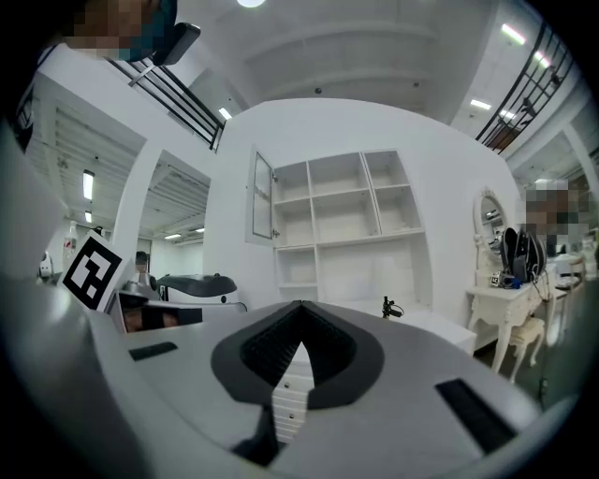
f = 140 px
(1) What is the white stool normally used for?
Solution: Sitting on
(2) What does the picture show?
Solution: A fisheye view over a gripper shows a white room with an open shelf cabinet, a white dressing table with a mirror and stool on the right, and a black-and-white marker on the left.
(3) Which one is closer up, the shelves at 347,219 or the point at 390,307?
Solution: The point at 390,307.
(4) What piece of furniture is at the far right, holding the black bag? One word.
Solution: Table
